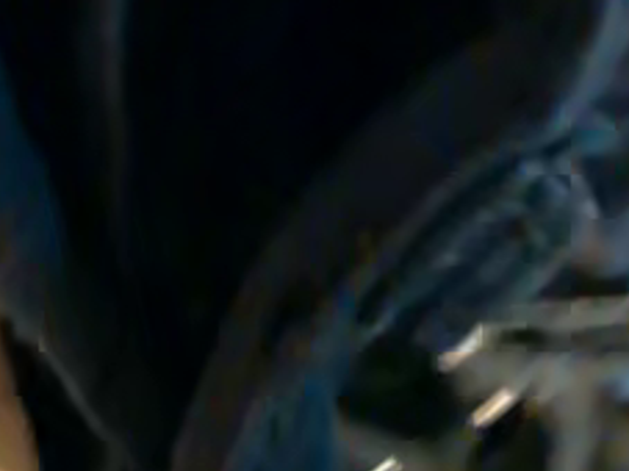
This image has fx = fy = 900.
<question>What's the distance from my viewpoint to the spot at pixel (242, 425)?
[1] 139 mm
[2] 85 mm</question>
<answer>2</answer>
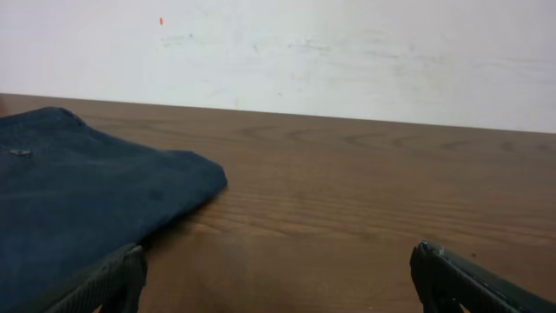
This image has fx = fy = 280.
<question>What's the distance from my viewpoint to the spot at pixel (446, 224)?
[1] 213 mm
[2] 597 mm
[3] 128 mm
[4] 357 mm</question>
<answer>4</answer>
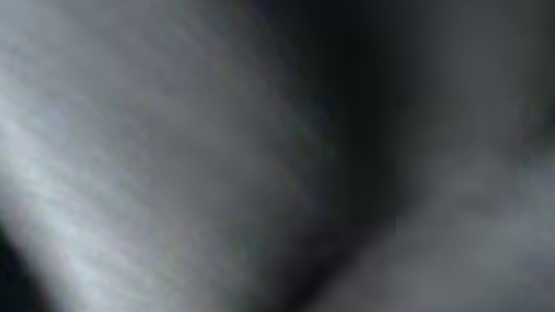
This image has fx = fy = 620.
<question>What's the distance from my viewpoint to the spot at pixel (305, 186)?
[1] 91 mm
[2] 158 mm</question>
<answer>1</answer>
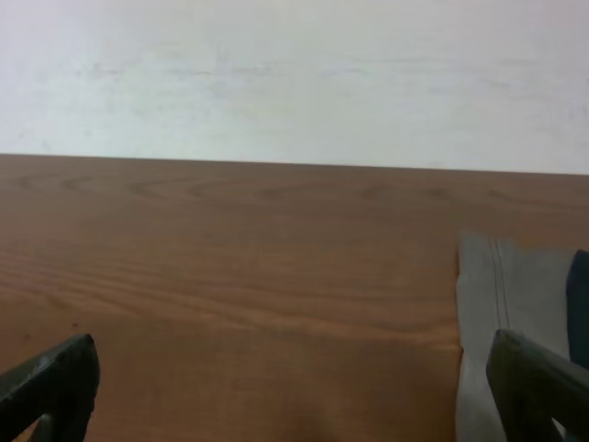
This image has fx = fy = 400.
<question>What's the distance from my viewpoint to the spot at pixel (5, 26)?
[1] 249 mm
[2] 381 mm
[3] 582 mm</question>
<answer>3</answer>
